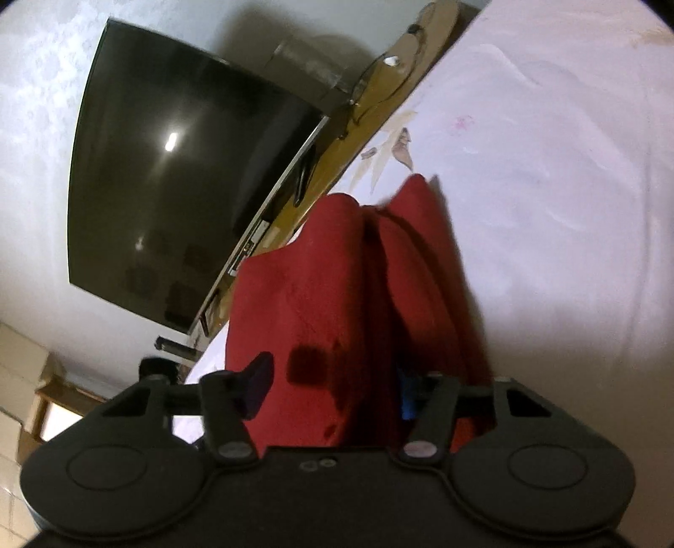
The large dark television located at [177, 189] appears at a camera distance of 869 mm.
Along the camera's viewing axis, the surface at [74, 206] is 840 mm out.
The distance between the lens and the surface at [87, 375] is 2442 mm.
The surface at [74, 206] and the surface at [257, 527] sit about 1300 mm from each other.
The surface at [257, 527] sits 38 mm from the camera.
